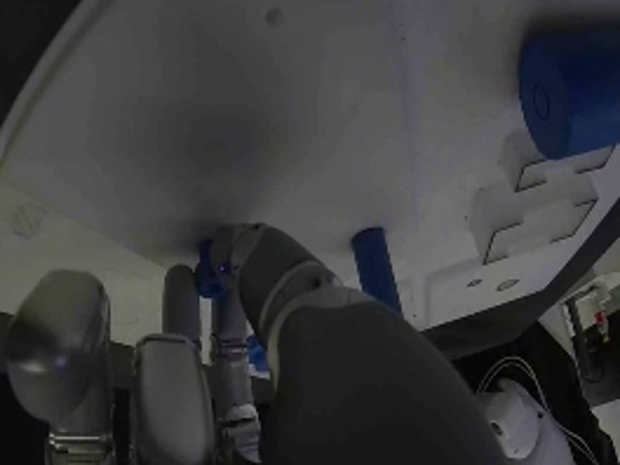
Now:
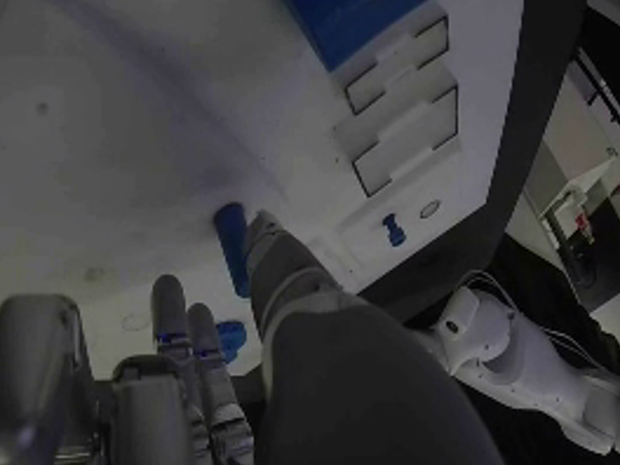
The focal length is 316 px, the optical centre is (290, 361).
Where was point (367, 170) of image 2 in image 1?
[498, 242]
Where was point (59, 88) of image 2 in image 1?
[298, 2]
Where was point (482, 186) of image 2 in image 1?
[549, 276]
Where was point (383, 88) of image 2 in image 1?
[545, 177]
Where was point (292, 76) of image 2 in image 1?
[483, 130]
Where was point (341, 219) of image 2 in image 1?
[435, 269]
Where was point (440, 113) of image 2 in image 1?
[569, 214]
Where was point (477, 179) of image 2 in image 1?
[550, 270]
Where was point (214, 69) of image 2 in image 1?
[433, 87]
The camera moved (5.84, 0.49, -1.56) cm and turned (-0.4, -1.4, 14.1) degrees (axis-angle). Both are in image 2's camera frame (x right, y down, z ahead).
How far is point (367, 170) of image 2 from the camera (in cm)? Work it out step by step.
Same point in image 1: (498, 242)
Lens distortion: too large to triangulate
Depth by eye ≈ 16.1 cm
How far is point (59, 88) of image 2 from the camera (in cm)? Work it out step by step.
Same point in image 1: (298, 2)
Lens distortion: too large to triangulate
Depth by eye ≈ 6.8 cm
